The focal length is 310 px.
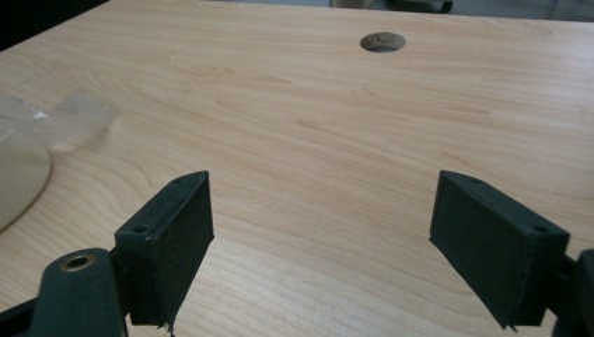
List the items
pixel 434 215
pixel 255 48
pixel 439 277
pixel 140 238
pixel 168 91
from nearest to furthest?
pixel 140 238, pixel 434 215, pixel 439 277, pixel 168 91, pixel 255 48

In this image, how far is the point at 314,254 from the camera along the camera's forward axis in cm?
17.8

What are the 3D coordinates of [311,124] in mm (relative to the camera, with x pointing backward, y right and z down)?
(-254, 13, -36)

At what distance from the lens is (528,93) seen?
0.244 meters

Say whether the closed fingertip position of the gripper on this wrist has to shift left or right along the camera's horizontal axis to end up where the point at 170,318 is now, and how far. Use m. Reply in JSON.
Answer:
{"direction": "left", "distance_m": 0.038}

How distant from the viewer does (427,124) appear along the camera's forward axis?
0.236 m

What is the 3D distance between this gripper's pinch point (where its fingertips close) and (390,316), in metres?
0.086

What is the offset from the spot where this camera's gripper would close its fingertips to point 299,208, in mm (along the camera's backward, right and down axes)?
(-89, -7, 20)

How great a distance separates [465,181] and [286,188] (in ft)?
0.452

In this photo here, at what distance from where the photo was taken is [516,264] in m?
0.067

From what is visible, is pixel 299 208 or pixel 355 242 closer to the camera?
pixel 355 242

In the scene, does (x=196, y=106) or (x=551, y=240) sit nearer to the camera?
(x=551, y=240)

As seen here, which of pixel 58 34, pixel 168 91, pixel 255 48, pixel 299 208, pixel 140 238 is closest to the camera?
pixel 140 238

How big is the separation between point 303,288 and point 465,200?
0.359ft

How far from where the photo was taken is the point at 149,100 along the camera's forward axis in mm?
314

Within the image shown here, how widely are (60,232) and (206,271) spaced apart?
0.391ft

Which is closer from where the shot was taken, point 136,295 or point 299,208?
point 136,295

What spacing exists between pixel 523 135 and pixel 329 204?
0.148m

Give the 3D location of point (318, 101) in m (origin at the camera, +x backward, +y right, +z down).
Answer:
(-0.274, 0.020, -0.060)

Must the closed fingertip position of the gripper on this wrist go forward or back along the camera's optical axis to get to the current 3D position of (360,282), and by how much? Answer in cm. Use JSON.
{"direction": "forward", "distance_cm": 5.2}

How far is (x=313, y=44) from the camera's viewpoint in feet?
1.146

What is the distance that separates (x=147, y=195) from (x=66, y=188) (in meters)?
0.075

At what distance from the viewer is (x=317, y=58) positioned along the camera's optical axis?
1.066 ft

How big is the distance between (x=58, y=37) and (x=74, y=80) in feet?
0.616

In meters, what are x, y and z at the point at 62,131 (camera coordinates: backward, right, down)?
(-0.280, -0.217, -0.034)

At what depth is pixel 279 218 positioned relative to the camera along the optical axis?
0.651 ft

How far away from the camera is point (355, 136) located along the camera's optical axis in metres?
0.238
